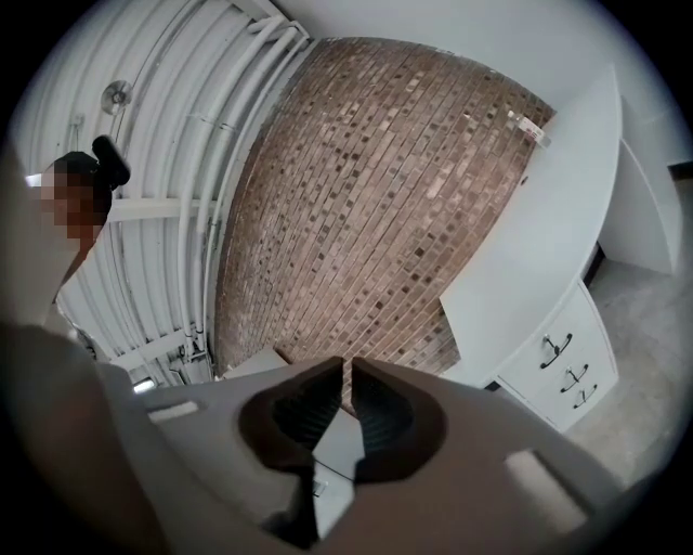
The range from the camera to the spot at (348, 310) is 1.057 m.
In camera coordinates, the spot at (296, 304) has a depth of 1.221 m.
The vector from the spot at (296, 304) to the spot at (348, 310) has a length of 0.431 m.
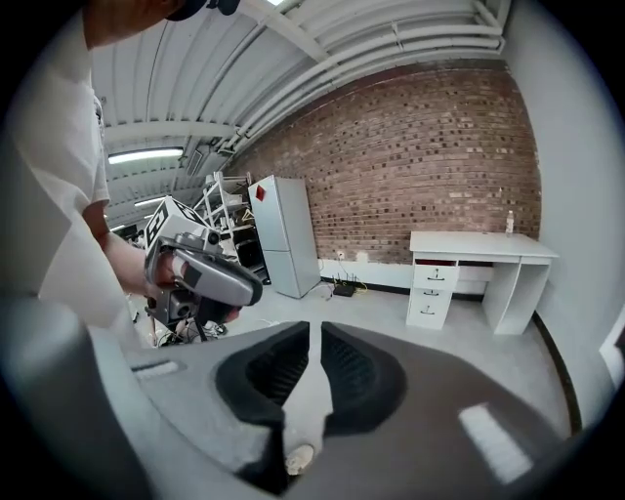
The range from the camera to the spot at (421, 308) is 1.026 m.
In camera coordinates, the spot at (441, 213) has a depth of 1.152 m.
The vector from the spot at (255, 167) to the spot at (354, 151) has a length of 1.886 m.
